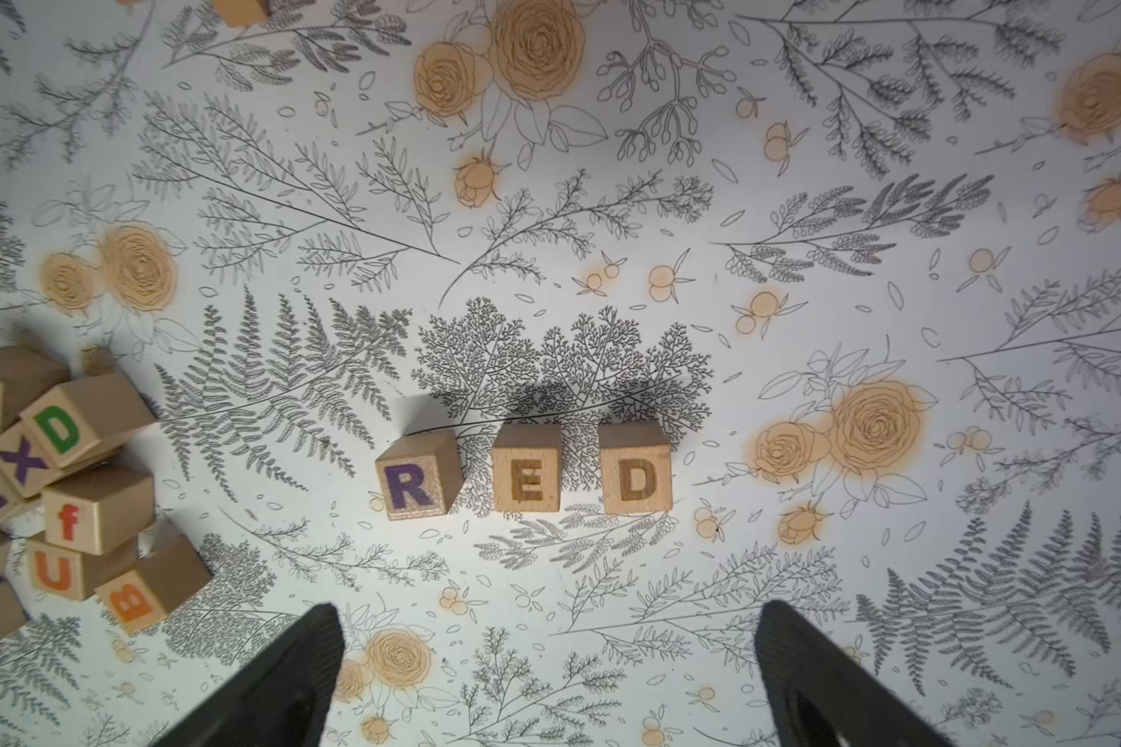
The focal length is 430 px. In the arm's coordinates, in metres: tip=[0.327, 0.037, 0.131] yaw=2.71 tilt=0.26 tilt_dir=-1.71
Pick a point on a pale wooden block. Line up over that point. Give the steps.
Pale wooden block: at (527, 445)
Going straight down, the gripper lands at: (563, 457)
Gap right in the picture ≈ -0.016 m
Gap up in the picture ≈ 0.005 m
Picture right, in the arm's axes = (cos(yaw), sin(yaw)) = (cos(2.71), sin(2.71)) = (-0.908, 0.418)
Picture up, in the arm's axes = (-sin(yaw), cos(yaw)) = (-0.418, -0.908)
Move = gap right × picture right + gap up × picture up = -0.016 × (-0.908, 0.418) + 0.005 × (-0.418, -0.908) = (0.012, -0.011) m
Target = tip + move = (0.327, 0.037) + (0.012, -0.011) = (0.339, 0.026) m
Distance to move = √(0.012² + (-0.011)²) = 0.016 m
Lined up before moving (within 0.02 m)? 0.016 < 0.02, so yes
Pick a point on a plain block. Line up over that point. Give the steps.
Plain block: at (100, 503)
Going straight down, the gripper lands at: (563, 457)
Gap right in the picture ≈ -0.227 m
Gap up in the picture ≈ -0.030 m
Picture right, in the arm's axes = (cos(yaw), sin(yaw)) = (cos(2.71), sin(2.71)) = (-0.908, 0.418)
Picture up, in the arm's axes = (-sin(yaw), cos(yaw)) = (-0.418, -0.908)
Move = gap right × picture right + gap up × picture up = -0.227 × (-0.908, 0.418) + (-0.030) × (-0.418, -0.908) = (0.219, -0.068) m
Target = tip + move = (0.327, 0.037) + (0.219, -0.068) = (0.546, -0.031) m
Distance to move = √(0.219² + (-0.068)²) = 0.229 m
Lined up before moving (within 0.02 m)? 0.229 ≥ 0.02, so no
